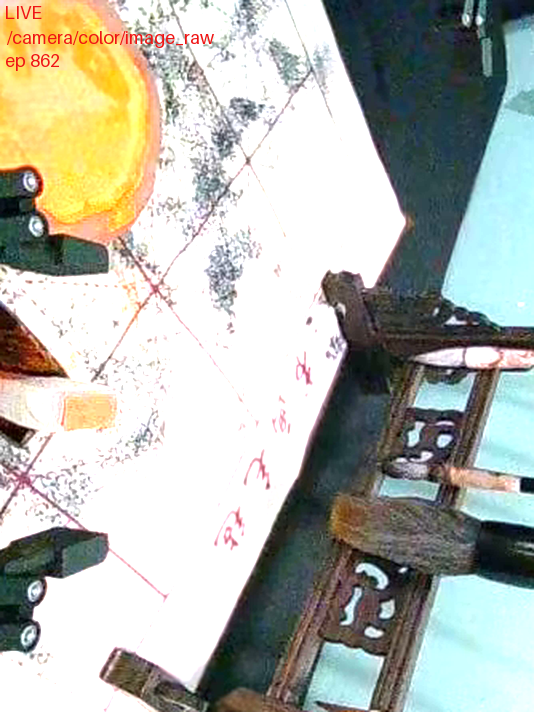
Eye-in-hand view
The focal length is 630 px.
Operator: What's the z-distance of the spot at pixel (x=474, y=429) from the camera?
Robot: 0.332 m
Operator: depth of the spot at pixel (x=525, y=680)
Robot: 0.348 m
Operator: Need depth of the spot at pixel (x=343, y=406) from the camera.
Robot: 0.424 m
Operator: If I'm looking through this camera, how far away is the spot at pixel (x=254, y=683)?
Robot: 0.341 m
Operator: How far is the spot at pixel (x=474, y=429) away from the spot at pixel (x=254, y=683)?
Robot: 0.184 m
